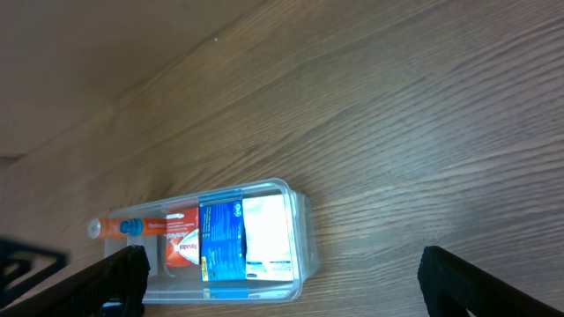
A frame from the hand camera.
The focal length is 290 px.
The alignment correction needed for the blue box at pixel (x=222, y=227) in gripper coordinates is 85 mm to the left and 196 mm down.
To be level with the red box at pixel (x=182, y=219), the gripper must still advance 308 mm.
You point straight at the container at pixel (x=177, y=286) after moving 160 mm to the left and 294 mm down.
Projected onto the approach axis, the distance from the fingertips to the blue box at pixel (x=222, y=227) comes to 266 mm.
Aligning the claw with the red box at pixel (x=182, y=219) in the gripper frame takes 159 mm to the left and 214 mm down.
